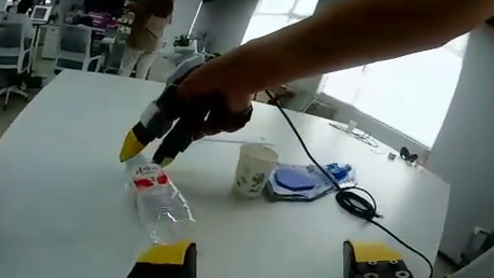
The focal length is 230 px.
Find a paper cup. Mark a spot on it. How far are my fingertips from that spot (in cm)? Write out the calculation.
Where the fingertips would meet: at (265, 231), depth ≈ 12.4 cm
Paper cup: at (254, 170), depth ≈ 36.8 cm
Ahead = object depth - fingertip depth = 36.8 - 12.4 = 24.4 cm
Right of the fingertips ≈ -2.2 cm
Down from the fingertips ≈ -0.6 cm
Distance = √(ahead² + right² + down²) = √(24.4² + (-2.2)² + (-0.6)²) = 24.5 cm
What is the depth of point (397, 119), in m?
2.327
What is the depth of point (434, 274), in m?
1.402
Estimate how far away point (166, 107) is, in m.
0.275
